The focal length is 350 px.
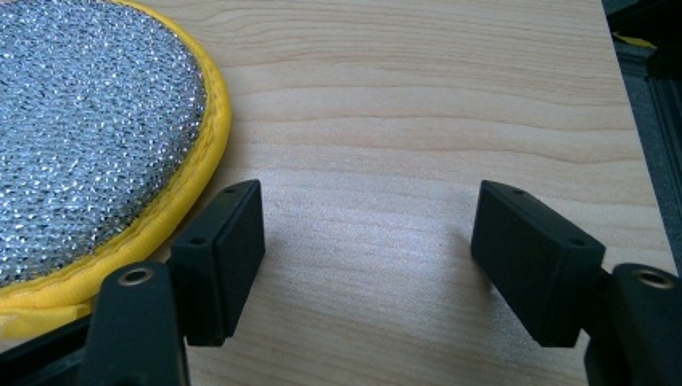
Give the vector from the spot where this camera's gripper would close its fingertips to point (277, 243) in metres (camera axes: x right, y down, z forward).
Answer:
(-0.029, 0.010, 0.002)

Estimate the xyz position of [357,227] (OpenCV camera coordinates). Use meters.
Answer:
(0.006, 0.012, 0.117)

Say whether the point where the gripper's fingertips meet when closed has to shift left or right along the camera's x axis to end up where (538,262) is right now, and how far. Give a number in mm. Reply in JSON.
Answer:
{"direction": "right", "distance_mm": 31}

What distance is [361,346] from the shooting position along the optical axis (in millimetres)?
101

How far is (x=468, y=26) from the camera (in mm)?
158

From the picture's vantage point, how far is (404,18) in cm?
16.0

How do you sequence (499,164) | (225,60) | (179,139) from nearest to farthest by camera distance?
(179,139)
(499,164)
(225,60)

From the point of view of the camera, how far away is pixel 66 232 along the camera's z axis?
8.5cm

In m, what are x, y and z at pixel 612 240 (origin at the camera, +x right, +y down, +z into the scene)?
(0.089, 0.016, 0.113)

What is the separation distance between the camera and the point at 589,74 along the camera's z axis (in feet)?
0.48

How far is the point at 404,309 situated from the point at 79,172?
0.322 ft

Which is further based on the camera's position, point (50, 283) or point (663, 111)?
point (663, 111)

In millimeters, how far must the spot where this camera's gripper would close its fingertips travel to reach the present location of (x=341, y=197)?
13

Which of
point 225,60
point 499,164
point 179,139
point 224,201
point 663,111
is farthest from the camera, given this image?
point 663,111

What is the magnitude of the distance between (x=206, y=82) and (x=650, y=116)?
2.692 ft

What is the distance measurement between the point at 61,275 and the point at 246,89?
8.8 cm

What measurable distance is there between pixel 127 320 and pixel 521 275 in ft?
0.25

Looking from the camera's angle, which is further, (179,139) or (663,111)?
(663,111)

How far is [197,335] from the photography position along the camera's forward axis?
6.8 cm

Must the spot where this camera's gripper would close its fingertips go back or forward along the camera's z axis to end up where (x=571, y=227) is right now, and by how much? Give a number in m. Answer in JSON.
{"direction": "back", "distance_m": 0.042}

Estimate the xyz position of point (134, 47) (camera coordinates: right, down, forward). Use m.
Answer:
(-0.067, -0.048, 0.113)

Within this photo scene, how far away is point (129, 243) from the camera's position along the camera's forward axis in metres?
0.09

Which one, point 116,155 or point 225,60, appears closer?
point 116,155

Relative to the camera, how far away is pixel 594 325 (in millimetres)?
64

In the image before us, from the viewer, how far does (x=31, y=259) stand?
0.08m

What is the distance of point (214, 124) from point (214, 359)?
72 millimetres

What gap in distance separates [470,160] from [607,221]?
48 mm
